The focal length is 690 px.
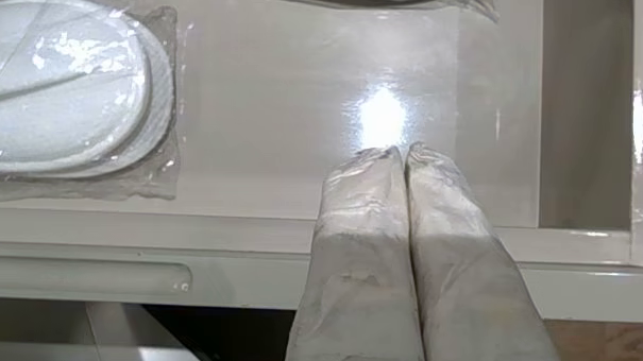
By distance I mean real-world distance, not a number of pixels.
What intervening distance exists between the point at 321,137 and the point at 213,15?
0.354ft

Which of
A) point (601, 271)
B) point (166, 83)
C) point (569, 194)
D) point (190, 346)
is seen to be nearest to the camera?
point (601, 271)

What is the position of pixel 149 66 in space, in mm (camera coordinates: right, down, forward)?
(-105, -69, 428)

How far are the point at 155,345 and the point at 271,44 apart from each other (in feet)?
0.93

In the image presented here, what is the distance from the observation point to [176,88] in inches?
17.91

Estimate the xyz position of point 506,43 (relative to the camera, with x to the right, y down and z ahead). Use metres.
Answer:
(0.120, -0.089, 0.446)

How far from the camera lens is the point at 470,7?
449 millimetres

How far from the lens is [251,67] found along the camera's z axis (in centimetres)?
45.3

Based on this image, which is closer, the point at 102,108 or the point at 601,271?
the point at 601,271

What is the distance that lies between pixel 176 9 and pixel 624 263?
31.9cm

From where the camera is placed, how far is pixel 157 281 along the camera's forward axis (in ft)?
0.80

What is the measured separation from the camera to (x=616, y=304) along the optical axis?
239mm

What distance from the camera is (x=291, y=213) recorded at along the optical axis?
44.1 centimetres

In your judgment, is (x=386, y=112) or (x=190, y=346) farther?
(x=190, y=346)

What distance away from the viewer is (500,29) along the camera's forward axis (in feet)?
1.47

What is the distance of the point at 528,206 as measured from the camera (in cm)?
43.5

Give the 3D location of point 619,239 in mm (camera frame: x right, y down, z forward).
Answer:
(128, 26, 290)

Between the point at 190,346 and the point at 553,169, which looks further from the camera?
the point at 190,346

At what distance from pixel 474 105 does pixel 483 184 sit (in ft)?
0.17

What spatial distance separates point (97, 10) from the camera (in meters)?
0.43

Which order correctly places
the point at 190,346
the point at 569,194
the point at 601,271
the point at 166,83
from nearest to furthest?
the point at 601,271, the point at 569,194, the point at 166,83, the point at 190,346

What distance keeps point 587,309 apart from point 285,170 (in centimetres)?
24.2

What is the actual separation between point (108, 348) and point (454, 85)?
14.11 inches
